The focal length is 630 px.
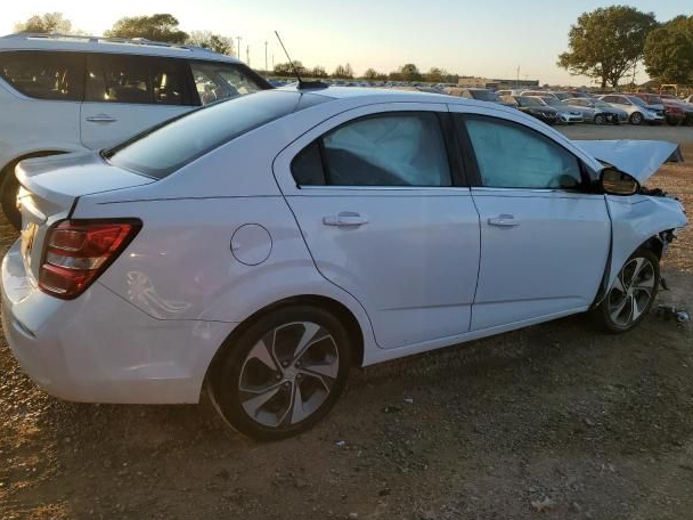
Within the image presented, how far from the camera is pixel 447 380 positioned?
12.5 ft

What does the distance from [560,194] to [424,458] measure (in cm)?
182

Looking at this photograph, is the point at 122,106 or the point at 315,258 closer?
the point at 315,258

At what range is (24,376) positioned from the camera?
11.6 ft

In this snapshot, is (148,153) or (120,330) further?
(148,153)

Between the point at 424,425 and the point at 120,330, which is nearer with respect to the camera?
the point at 120,330

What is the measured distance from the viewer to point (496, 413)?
344cm

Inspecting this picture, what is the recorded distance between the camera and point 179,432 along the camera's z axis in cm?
309

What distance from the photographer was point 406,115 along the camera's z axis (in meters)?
3.33

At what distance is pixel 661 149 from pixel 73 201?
491cm

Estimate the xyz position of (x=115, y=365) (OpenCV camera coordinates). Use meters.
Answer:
(-0.94, 0.43, 2.58)

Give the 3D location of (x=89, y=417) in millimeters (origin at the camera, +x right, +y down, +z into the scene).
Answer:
(-1285, 789, 3162)

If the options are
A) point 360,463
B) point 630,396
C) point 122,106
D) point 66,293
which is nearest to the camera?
point 66,293

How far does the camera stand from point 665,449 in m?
3.16

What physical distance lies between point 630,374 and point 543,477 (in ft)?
4.67

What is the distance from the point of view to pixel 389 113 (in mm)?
3260

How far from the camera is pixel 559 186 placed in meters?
3.88

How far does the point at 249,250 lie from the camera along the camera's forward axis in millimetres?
2679

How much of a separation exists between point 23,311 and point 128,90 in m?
4.30

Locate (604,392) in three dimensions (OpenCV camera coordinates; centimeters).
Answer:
(152, 78, 372)

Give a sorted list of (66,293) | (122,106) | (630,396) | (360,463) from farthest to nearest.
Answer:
(122,106)
(630,396)
(360,463)
(66,293)

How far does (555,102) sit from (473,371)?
1358 inches

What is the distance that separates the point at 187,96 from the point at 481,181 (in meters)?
4.27
